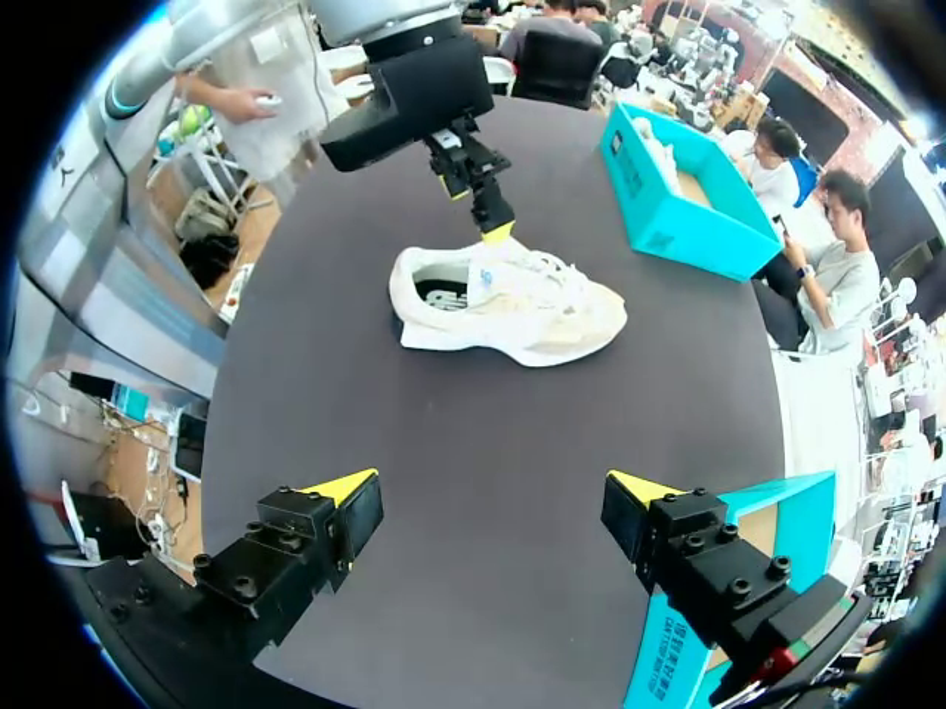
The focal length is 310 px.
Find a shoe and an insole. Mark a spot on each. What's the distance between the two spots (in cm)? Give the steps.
Shoe: at (510, 299), depth ≈ 29.9 cm
Insole: at (441, 294), depth ≈ 36.0 cm
Difference across the image ≈ 8.1 cm
Depth difference = 36.0 - 29.9 = 6.1 cm
Straight-line distance = √(difference across the image² + depth difference²) = √(8.1² + 6.1²) = 10.1 cm
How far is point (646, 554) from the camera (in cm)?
7.1
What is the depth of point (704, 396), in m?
0.395
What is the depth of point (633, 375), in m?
0.394
